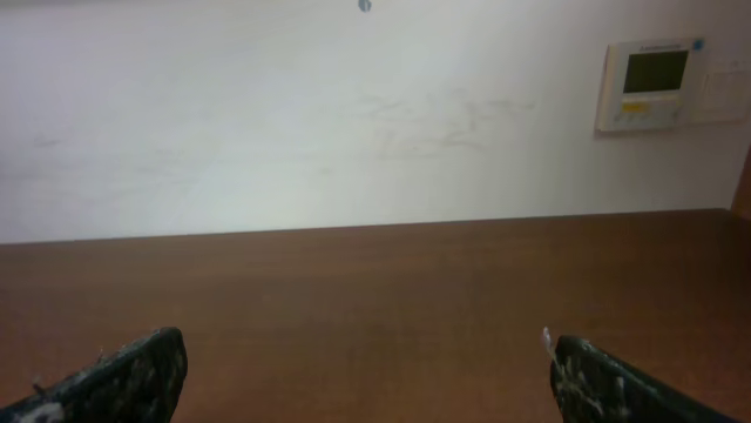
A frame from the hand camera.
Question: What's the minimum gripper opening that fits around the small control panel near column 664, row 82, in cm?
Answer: 13.7 centimeters

